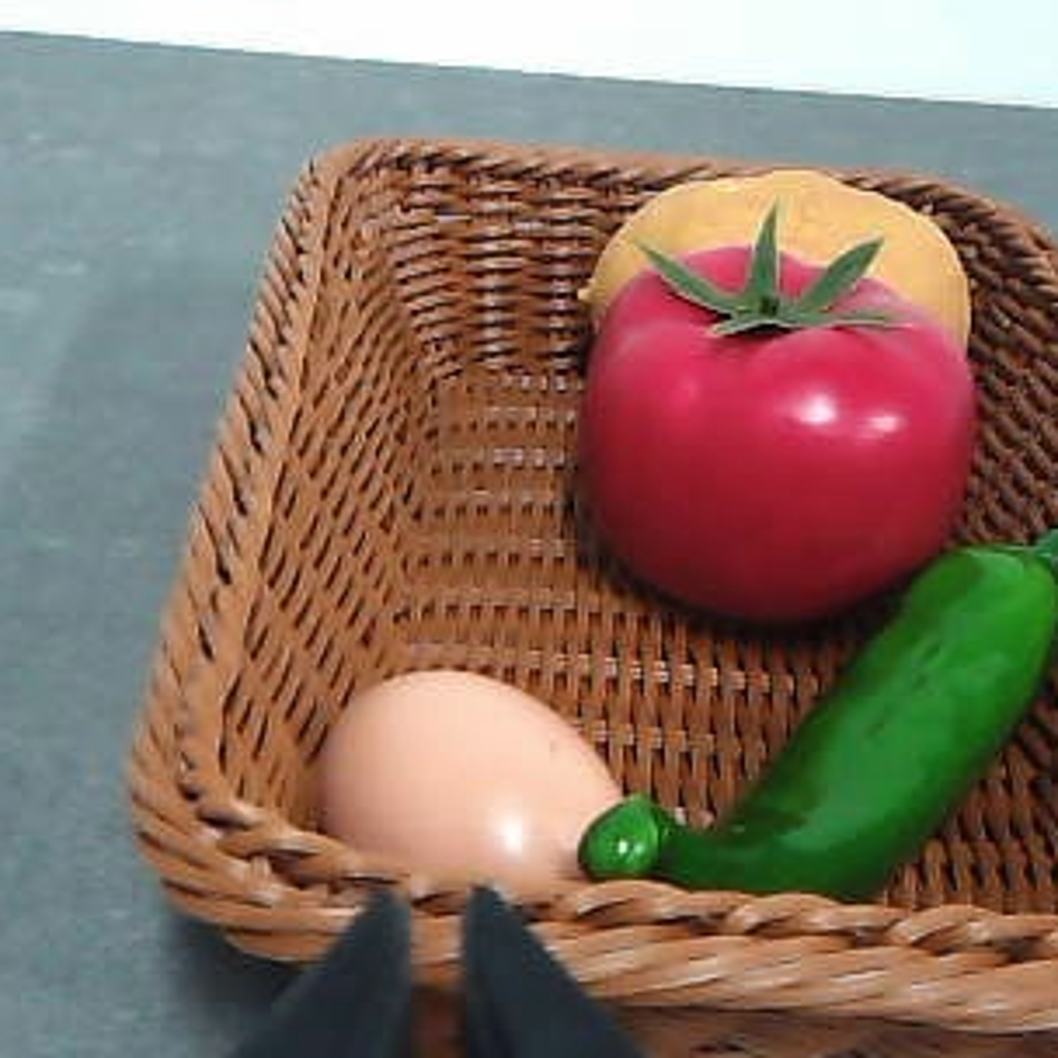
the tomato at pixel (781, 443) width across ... 7.9 centimeters.
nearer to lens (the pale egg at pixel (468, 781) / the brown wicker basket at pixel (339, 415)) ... The pale egg.
